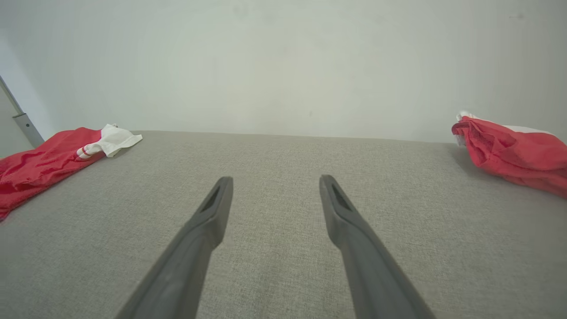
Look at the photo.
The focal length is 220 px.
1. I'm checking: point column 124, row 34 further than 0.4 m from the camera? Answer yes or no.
Yes.
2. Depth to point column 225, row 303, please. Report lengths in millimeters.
171 mm.
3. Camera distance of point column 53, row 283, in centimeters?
19.7 cm.
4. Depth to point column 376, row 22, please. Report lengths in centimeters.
43.8 cm.
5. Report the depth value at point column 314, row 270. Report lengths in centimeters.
18.6 cm.
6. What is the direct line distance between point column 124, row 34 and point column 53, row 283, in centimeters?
68.5 cm.
